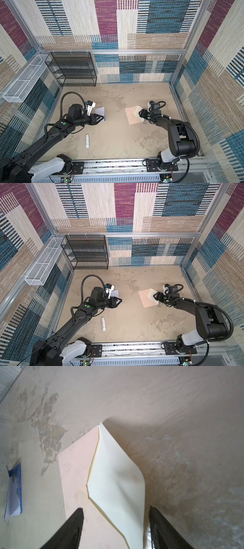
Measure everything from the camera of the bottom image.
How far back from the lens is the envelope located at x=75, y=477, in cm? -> approx. 17.0cm
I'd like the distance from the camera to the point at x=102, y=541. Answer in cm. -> approx. 13.7cm
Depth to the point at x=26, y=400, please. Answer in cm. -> approx. 29.4cm
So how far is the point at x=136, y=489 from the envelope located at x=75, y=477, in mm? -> approx. 110mm
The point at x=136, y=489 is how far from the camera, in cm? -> approx. 11.5cm
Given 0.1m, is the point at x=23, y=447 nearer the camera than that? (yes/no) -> no
